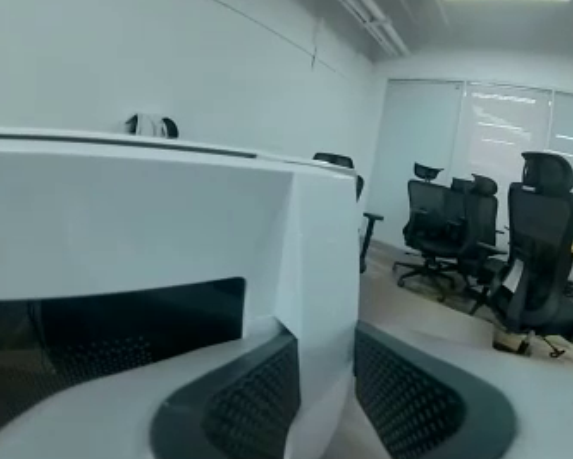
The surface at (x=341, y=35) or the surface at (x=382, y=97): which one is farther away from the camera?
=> surface at (x=382, y=97)
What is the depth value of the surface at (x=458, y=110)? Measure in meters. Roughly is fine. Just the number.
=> 2.6
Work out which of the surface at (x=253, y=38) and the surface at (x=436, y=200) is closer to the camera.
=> surface at (x=253, y=38)
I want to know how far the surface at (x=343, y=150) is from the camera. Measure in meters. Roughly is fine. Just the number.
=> 3.3
